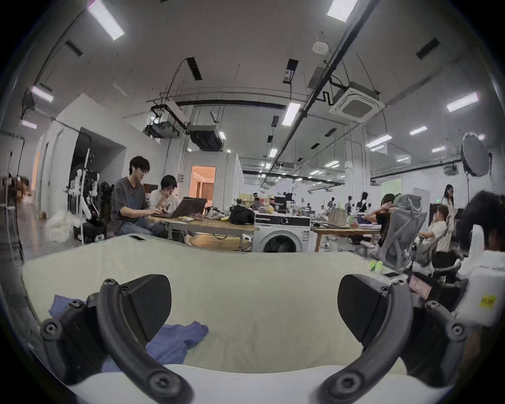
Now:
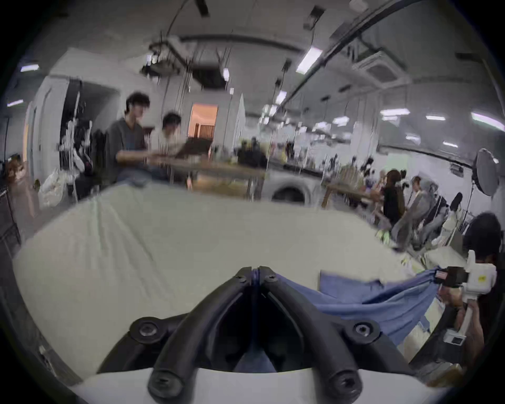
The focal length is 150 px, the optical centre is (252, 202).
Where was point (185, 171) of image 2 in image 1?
[182, 229]
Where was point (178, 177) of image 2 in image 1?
[175, 234]
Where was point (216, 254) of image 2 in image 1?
[199, 297]
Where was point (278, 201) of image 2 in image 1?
[271, 251]
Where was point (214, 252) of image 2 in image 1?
[197, 296]
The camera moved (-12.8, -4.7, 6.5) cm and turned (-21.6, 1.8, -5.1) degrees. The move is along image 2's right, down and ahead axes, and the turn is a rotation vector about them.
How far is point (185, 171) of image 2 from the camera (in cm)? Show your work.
Same point in image 1: (182, 229)
Lens distortion: too large to triangulate
Depth: about 120.5 cm
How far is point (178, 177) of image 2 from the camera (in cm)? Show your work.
Same point in image 1: (175, 234)
Lens distortion: too large to triangulate
Depth: about 120.3 cm
